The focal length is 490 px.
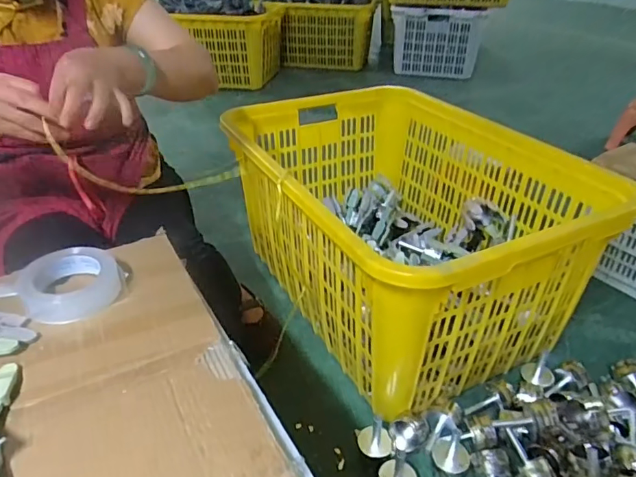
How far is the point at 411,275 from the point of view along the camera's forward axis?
69.3 centimetres

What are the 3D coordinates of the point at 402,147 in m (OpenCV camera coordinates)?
(0.270, -0.293, 1.562)

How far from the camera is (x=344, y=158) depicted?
1558 millimetres

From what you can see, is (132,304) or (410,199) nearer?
(132,304)

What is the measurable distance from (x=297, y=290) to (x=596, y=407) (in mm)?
633

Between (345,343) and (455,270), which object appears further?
(345,343)

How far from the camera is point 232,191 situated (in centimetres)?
163.8

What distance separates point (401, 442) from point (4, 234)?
786mm

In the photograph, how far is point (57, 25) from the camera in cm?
83.8

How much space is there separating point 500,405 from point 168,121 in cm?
198.7

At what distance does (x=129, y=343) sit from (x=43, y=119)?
0.308 metres

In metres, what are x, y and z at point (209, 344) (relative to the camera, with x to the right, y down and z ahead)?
(-0.120, 0.117, 0.543)

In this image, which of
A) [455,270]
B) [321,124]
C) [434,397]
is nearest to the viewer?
[455,270]

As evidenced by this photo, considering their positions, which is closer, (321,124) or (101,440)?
(101,440)

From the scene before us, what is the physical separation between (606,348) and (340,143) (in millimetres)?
918

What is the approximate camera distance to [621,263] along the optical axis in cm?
144.7

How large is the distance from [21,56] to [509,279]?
0.924 m

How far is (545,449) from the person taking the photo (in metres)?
0.854

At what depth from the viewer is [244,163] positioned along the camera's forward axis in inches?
47.86

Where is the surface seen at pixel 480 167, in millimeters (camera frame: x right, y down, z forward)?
(431, -189, 1302)

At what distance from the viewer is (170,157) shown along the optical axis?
234.2cm

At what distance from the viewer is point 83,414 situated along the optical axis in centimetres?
46.8

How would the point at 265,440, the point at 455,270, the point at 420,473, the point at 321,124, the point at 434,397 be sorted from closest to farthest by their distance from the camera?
the point at 265,440 → the point at 455,270 → the point at 420,473 → the point at 434,397 → the point at 321,124
